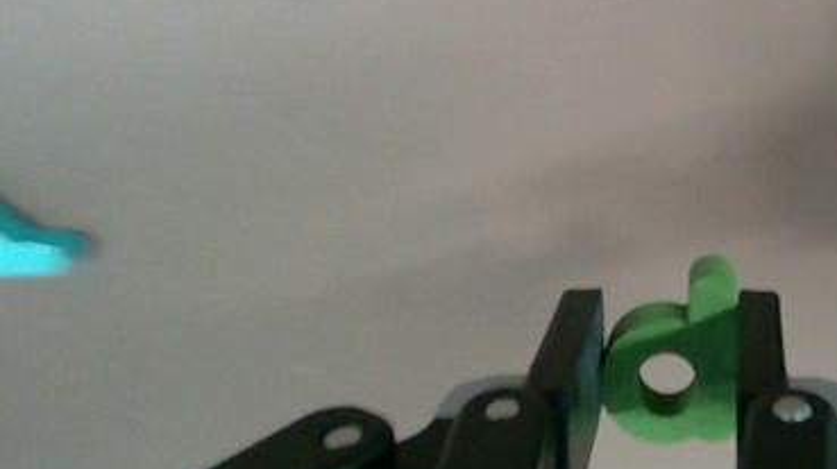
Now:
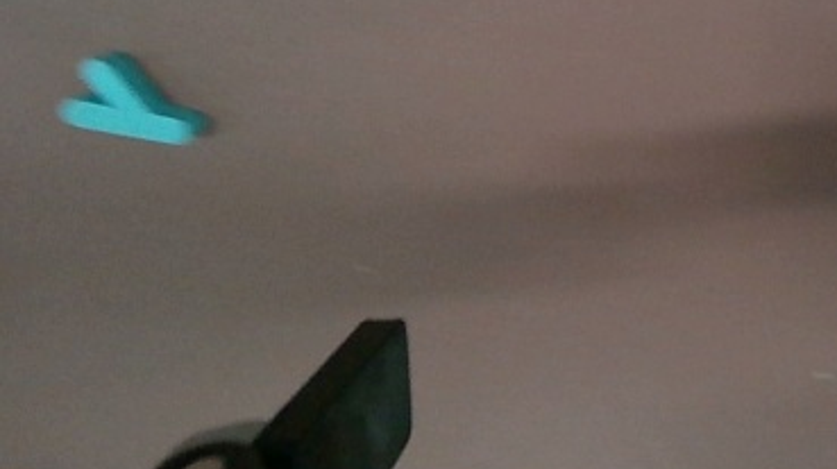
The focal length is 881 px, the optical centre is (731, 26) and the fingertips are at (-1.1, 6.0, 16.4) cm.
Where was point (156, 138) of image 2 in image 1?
[29, 272]
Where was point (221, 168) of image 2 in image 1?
[124, 290]
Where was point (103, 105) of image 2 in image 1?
out of view
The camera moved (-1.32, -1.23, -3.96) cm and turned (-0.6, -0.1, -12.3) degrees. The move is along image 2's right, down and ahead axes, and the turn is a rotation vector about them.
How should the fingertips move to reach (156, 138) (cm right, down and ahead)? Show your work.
Match in image 1: (29, 272)
Lens distortion: small
With the camera's turn undone = (29, 272) rotated by (0.6, 0.1, 12.3) degrees = (-2, 108)
Parallax in x = -2 - 156 = -158 px
Pixels from centre = -2 - 731 = -733 px
Depth = (focal length × move right - pixels from centre × move ahead) / parallax = (881 × (-1.32) - (-733) × (-3.96)) / (-158) = (-1162.92 - 2902.68) / (-158) = -4065.6 / (-158) = 25.7 cm
Right of the camera ≈ -17.0 cm
Down from the camera ≈ 3.3 cm
Offset = (right, down, depth) - fingertips = (-17.0, 3.3, 25.7) - (-1.1, 6.0, 16.4) = (-15.9, -2.7, 9.3) cm
Would closing now pinch that exact spot? no
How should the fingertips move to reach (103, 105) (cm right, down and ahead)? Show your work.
Match in image 1: out of view, so can't triangulate
Depth ≈ 24.7 cm
Right of the camera ≈ -17.9 cm
Down from the camera ≈ 2.3 cm
Offset = (right, down, depth) - fingertips = (-17.9, 2.3, 24.7) - (-1.1, 6.0, 16.4) = (-16.8, -3.7, 8.3) cm
Would closing now pinch that exact spot? no
